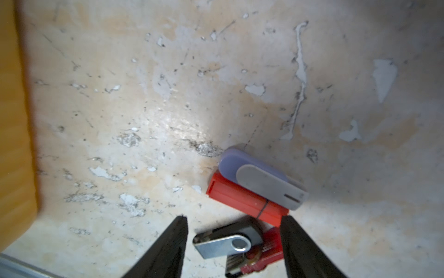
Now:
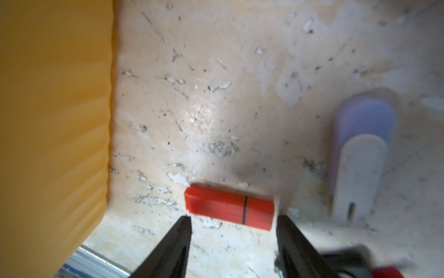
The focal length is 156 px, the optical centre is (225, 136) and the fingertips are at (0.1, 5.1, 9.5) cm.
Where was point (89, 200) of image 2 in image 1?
[5, 199]
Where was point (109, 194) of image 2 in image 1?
[40, 197]
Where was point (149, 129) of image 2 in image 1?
[66, 128]
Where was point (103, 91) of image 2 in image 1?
[13, 96]
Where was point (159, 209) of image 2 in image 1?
[89, 205]
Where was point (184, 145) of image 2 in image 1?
[98, 140]
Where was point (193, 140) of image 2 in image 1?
[104, 135]
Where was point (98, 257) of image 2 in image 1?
[40, 272]
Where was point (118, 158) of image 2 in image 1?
[43, 160]
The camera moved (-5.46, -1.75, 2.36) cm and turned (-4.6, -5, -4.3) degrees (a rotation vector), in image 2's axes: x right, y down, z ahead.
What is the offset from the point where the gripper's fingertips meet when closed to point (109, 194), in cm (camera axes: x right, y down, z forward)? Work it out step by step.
In image 1: (40, 197)
Lens distortion: small
Corrected for the turn = (40, 197) rotated by (4.6, 5, 4.3) degrees = (70, 166)
Parallax in x = 70 − 109 = -39 px
Pixels from centre = 70 − 225 = -155 px
Depth = (focal length × move right − pixels from centre × move ahead) / parallax = (156 × (-5.46) − (-155) × 2.36) / (-39) = (-851.76 − (-365.8)) / (-39) = -485.96 / (-39) = 12.5 cm
Right of the camera ≈ -9.4 cm
Down from the camera ≈ 4.3 cm
From the fingertips = (right, down, depth) − fingertips = (-9.4, 4.3, 12.5) − (0.1, 5.1, 9.5) = (-9.5, -0.8, 3.0) cm
Is that point where the fingertips would close? no
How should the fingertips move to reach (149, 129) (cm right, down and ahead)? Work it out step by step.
In image 1: (66, 128)
Lens distortion: small
Corrected for the turn = (66, 128) rotated by (4.6, 5, 4.3) degrees = (92, 106)
Parallax in x = 92 − 149 = -57 px
Pixels from centre = 92 − 225 = -133 px
Depth = (focal length × move right − pixels from centre × move ahead) / parallax = (156 × (-5.46) − (-133) × 2.36) / (-57) = (-851.76 − (-313.88)) / (-57) = -537.88 / (-57) = 9.4 cm
Right of the camera = (x − centre x) × depth / focal length = (149 − 225) × 9.4 / 156 = -4.6 cm
Down from the camera = (y − centre y) × depth / focal length = (129 − 136) × 9.4 / 156 = -0.4 cm
From the fingertips = (right, down, depth) − fingertips = (-4.6, -0.4, 9.4) − (0.1, 5.1, 9.5) = (-4.7, -5.5, -0.1) cm
Is that point where the fingertips would close? no
